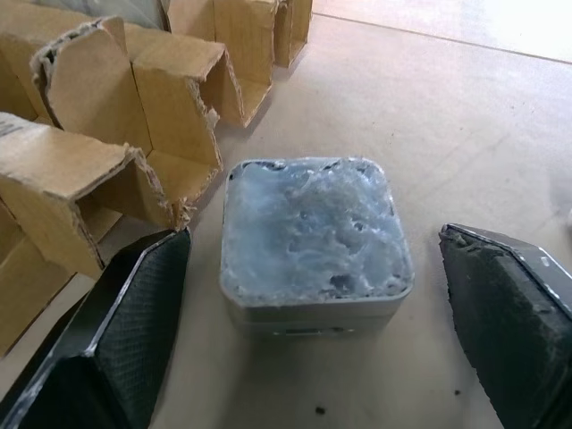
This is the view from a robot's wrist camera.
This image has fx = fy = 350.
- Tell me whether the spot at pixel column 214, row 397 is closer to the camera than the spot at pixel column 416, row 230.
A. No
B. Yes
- B
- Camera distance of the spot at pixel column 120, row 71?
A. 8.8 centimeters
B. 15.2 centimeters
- A
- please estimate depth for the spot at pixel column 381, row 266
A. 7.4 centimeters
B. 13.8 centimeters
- A
